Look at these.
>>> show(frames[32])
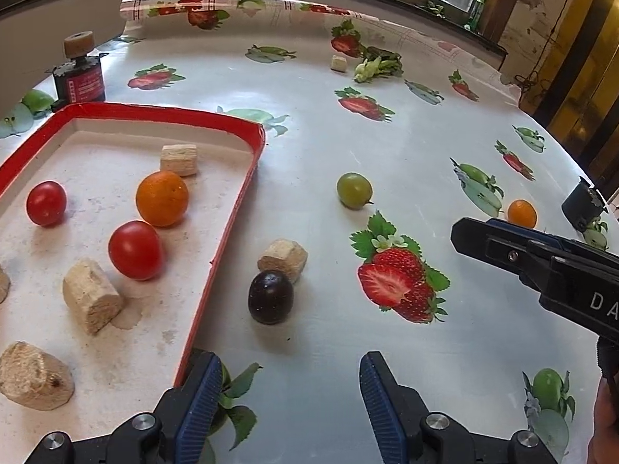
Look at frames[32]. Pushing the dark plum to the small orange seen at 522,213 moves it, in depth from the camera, farther
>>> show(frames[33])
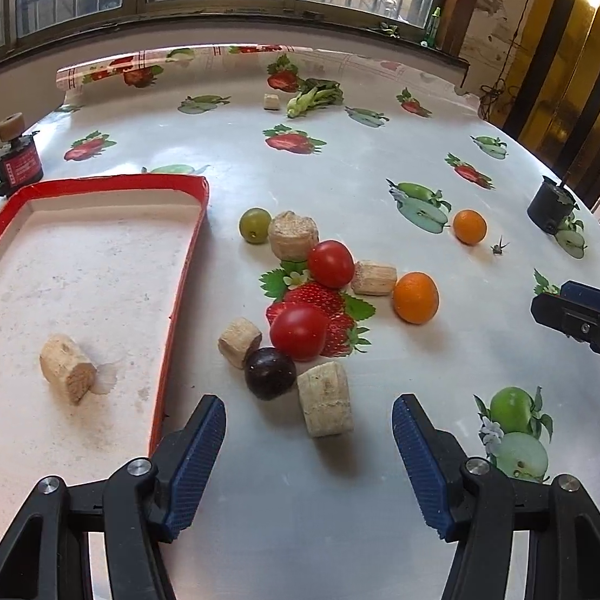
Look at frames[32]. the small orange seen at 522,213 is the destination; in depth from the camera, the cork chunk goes farther
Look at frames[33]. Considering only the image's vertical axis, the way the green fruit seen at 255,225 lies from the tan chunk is up.
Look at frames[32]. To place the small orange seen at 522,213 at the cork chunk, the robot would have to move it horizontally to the left in the image.
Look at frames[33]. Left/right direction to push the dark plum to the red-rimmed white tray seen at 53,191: left.
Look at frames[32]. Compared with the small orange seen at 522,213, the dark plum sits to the left in the photo.
